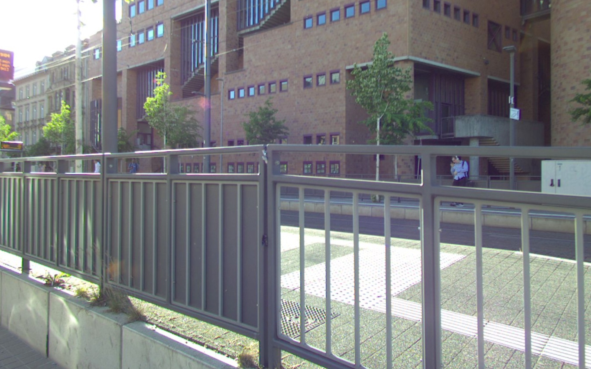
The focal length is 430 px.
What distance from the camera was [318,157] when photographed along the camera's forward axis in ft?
105

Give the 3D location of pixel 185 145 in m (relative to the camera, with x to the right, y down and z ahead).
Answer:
(-0.55, -0.19, 2.13)

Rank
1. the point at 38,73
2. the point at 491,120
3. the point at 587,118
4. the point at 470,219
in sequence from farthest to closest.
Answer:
the point at 38,73 → the point at 491,120 → the point at 587,118 → the point at 470,219

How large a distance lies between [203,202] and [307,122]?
16950mm

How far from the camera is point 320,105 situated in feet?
104

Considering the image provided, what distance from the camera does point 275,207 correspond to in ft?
48.5

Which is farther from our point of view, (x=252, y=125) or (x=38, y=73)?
(x=38, y=73)

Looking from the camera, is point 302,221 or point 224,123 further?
point 224,123

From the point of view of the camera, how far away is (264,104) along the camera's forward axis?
116 feet

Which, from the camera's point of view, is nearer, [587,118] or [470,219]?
[470,219]

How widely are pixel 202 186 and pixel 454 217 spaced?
12465 millimetres

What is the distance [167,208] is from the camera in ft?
50.8

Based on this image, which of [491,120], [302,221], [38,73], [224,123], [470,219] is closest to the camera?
[470,219]

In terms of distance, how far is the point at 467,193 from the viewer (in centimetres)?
1377

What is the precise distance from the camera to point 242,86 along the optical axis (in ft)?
120

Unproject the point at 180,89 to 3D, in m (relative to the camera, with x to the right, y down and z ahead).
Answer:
(-12.12, -9.71, 44.15)

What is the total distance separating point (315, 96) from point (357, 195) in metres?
17.2

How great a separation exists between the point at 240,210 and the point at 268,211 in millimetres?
1069

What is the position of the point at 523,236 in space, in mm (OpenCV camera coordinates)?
(4670, 1033, 9277)

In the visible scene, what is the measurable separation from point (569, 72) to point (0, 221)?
29.4 meters

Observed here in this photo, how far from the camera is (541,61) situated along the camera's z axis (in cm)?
4221

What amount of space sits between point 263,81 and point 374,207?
2475cm

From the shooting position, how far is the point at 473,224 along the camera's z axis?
10.9 metres
